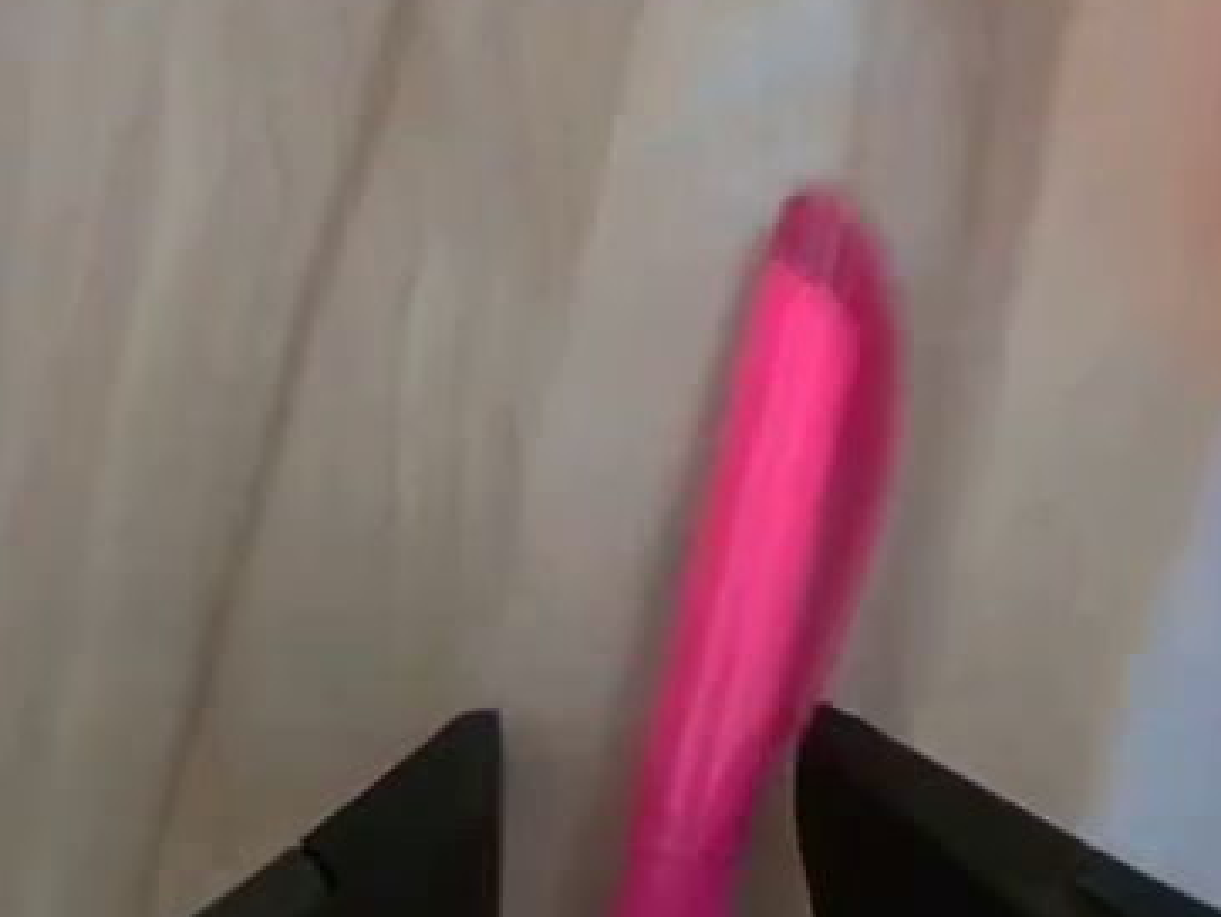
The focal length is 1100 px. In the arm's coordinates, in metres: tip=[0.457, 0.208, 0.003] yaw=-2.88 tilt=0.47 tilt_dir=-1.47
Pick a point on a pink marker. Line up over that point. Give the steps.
Pink marker: pixel (787, 530)
Spot straight below the gripper: (647, 750)
Offset right in the image ~ 0.011 m
Offset up in the image ~ 0.021 m
Image right, in the arm's axes = (cos(yaw), sin(yaw)) = (cos(-2.88), sin(-2.88)) = (-0.966, -0.259)
Image up, in the arm's axes = (-sin(yaw), cos(yaw)) = (0.259, -0.966)
Move = offset right * image right + offset up * image up = 0.011 * (-0.966, -0.259) + 0.021 * (0.259, -0.966) = (-0.005, -0.023) m
New position = tip + move = (0.457, 0.208) + (-0.005, -0.023) = (0.452, 0.185) m
Length of the move = sqrt((-0.005)**2 + (-0.023)**2) = 0.024 m
Already lined up (within 0.02 m)? 0.024 >= 0.02, so no
